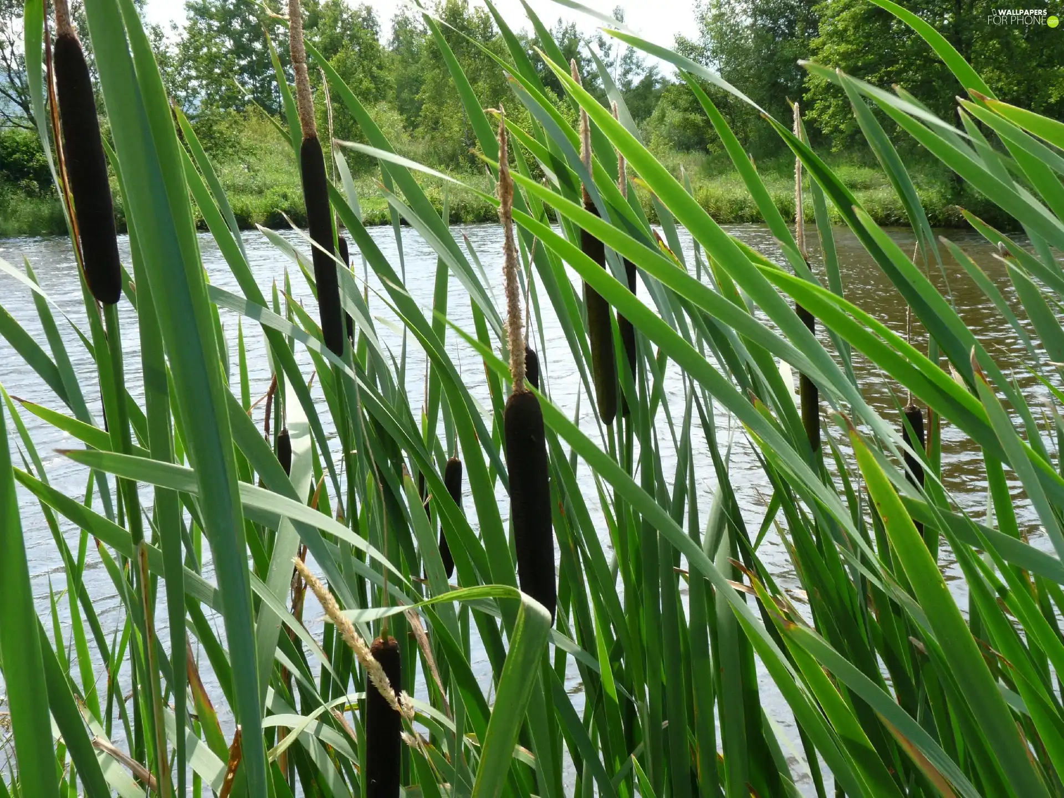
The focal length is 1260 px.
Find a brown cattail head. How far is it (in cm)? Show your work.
Pixel: (629, 274)
Edge pixels: (614, 101), (627, 416)
Apparent size = √((627 − 614)² + (416 − 101)²) = 315 px
True size ≈ 29.0 cm
Depth = focal length × true size ÷ apparent size = 1260 × 29.0 ÷ 315 = 116.0 cm
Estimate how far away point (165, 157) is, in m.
1.056
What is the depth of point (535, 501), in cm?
108.7
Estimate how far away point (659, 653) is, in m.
1.157
